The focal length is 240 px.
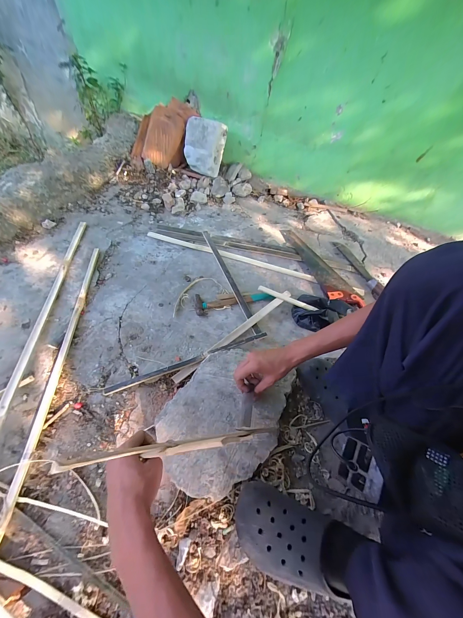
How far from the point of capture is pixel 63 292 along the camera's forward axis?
0.793 metres

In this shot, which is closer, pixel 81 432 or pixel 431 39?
pixel 81 432

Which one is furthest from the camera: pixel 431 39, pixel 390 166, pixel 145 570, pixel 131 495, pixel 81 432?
pixel 390 166

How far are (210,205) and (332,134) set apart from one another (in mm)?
633

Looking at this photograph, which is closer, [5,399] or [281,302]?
[5,399]

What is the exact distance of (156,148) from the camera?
1381 millimetres

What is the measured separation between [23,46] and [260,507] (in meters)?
2.807

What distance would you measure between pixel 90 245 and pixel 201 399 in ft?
2.584

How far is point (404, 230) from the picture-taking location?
1139 mm

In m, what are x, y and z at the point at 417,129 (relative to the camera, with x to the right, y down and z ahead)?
(0.728, -0.701, 0.929)

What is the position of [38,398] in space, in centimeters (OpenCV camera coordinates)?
(-48.3, 22.4, 59.6)

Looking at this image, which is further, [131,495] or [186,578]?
[186,578]

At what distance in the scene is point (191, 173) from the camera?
1319mm

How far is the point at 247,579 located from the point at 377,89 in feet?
4.927

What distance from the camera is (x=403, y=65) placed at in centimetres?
83.1

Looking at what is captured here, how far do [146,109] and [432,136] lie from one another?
5.425 feet

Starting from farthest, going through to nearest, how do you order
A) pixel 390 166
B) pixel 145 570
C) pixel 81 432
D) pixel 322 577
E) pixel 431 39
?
pixel 390 166
pixel 431 39
pixel 81 432
pixel 322 577
pixel 145 570

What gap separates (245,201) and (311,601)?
135.7cm

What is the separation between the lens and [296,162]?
4.010ft

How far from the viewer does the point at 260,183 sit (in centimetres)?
132.9

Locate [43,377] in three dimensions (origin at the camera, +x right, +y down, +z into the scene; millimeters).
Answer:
(-496, 181, 628)

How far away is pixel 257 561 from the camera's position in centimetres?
41.4

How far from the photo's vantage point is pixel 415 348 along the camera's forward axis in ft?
1.004
